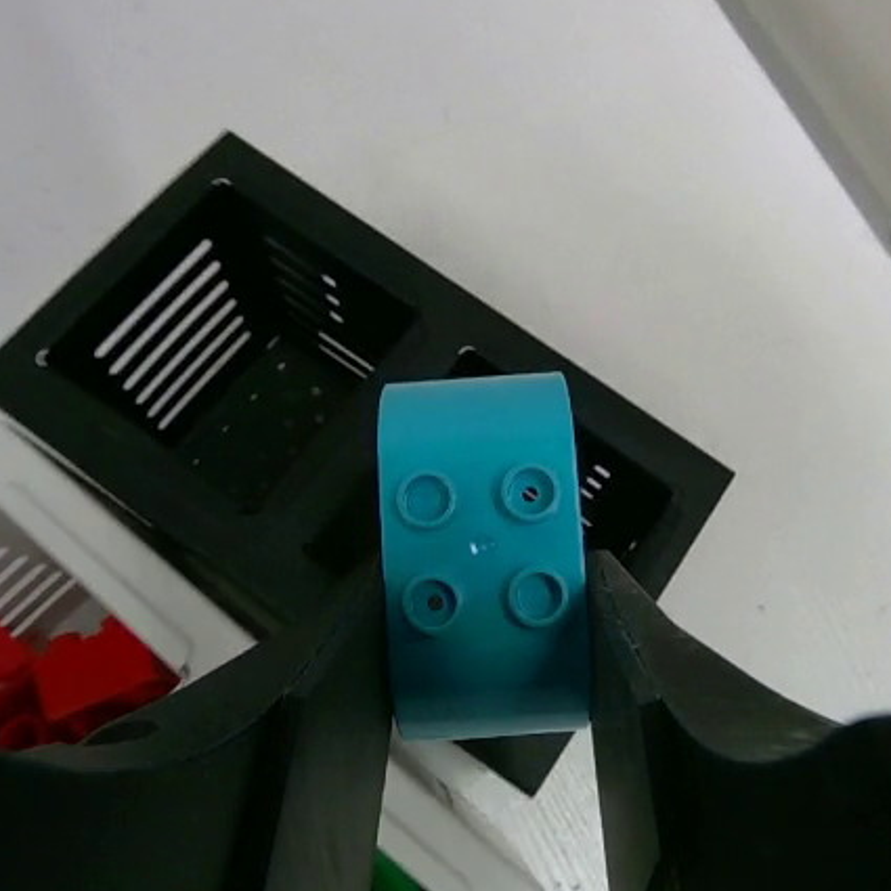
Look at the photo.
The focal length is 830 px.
For the teal rounded brick versus the black bin, closer to the camera is the teal rounded brick.
The span of the teal rounded brick along its longest direction is 6.0 centimetres.
A grasp on the teal rounded brick requires a jaw opening of about 3.2 centimetres.
